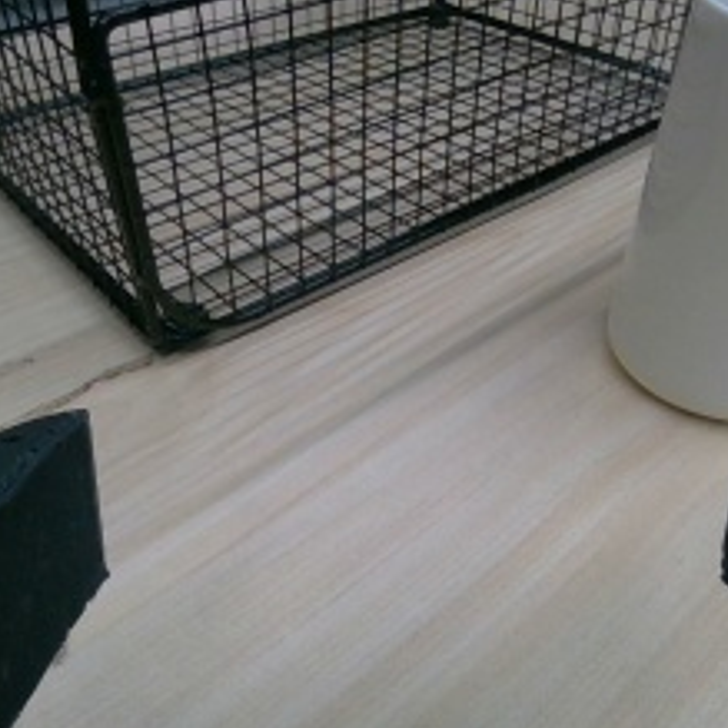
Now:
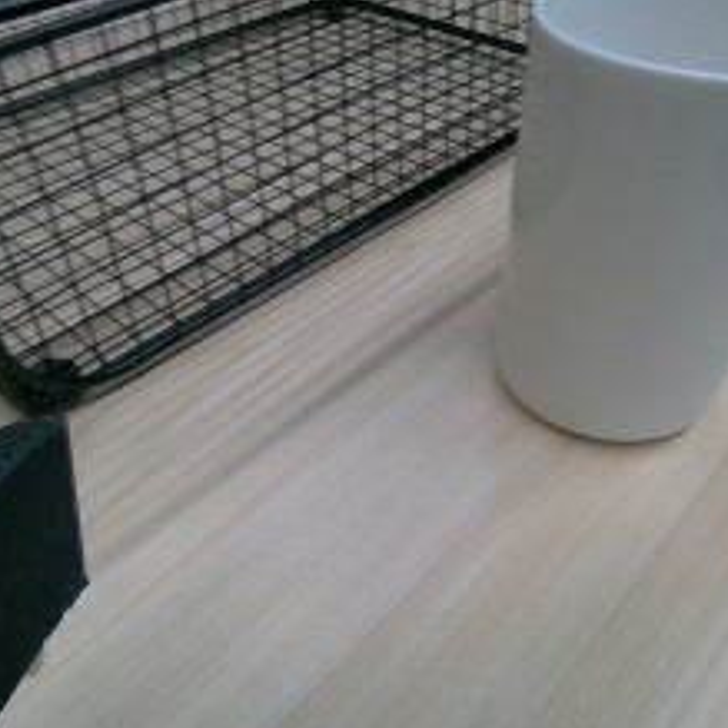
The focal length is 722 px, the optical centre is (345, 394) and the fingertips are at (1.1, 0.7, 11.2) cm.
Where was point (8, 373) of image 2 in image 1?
[154, 307]
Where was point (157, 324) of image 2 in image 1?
[283, 279]
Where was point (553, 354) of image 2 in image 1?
[674, 327]
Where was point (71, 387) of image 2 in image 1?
[206, 326]
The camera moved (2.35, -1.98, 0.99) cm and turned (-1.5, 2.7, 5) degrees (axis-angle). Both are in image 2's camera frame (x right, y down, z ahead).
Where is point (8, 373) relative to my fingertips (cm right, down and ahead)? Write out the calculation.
In image 1: (154, 307)
Lens distortion: small
With the camera's turn undone = (154, 307) rotated by (1.5, -2.7, -5) degrees = (109, 305)
Shift in x = 109 − 8 = 101 px
Pixels from centre = 109 − 345 = -236 px
Depth = (focal length × move right − pixels from centre × move ahead) / shift = (722 × 2.35 − (-236) × 0.99) / 101 = (1696.7 − (-233.64)) / 101 = 1930.34 / 101 = 19.1 cm
Right of the camera = (x − centre x) × depth / focal length = (8 − 345) × 19.1 / 722 = -8.9 cm
Down from the camera = (y − centre y) × depth / focal length = (373 − 394) × 19.1 / 722 = -0.6 cm
From the fingertips = (right, down, depth) − fingertips = (-8.9, -0.6, 19.1) − (1.1, 0.7, 11.2) = (-10.0, -1.3, 7.9) cm
Would the fingertips close on that exact spot? no
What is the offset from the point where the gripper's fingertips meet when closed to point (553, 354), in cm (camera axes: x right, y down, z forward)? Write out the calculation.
In image 1: (674, 327)
Lens distortion: small
With the camera's turn undone = (674, 327) rotated by (1.5, -2.7, -5) degrees = (627, 283)
Shift in x = 627 − 553 = 74 px
Pixels from centre = 627 − 345 = 282 px
Depth = (focal length × move right − pixels from centre × move ahead) / shift = (722 × 2.35 − 282 × 0.99) / 74 = (1696.7 − 279.18) / 74 = 1417.52 / 74 = 19.2 cm
Right of the camera = (x − centre x) × depth / focal length = (553 − 345) × 19.2 / 722 = 5.5 cm
Down from the camera = (y − centre y) × depth / focal length = (354 − 394) × 19.2 / 722 = -1.1 cm
From the fingertips = (right, down, depth) − fingertips = (5.5, -1.1, 19.2) − (1.1, 0.7, 11.2) = (4.4, -1.8, 8.0) cm
Would the fingertips close on that exact spot? no
